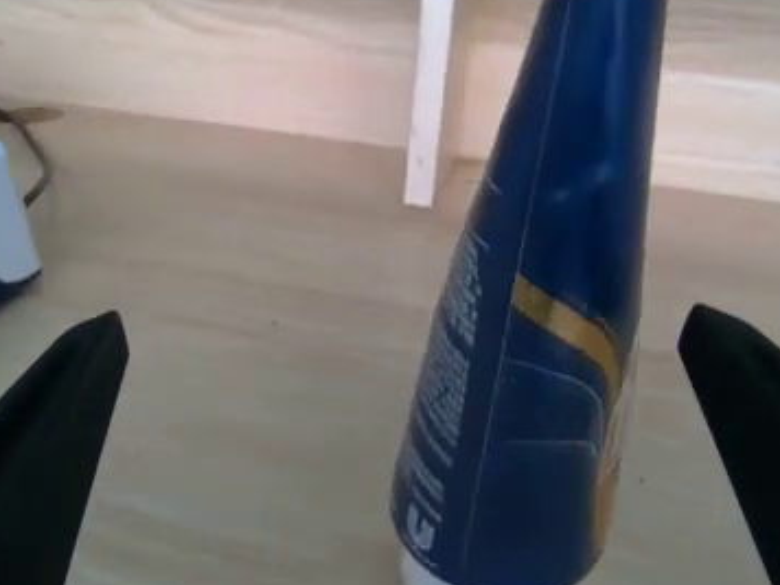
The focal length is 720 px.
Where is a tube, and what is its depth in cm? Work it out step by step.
Pixel: (522, 384)
Opposite edges: (446, 282), (639, 310)
Size in the image = sqrt((639 - 446)^2 + (310 - 282)^2) = 195 px
True size ≈ 3.6 cm
Depth = focal length * true size / size in the image = 720 * 3.6 / 195 = 13.3 cm
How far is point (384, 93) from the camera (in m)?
0.522
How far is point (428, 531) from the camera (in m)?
0.168
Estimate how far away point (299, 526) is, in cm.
23.5
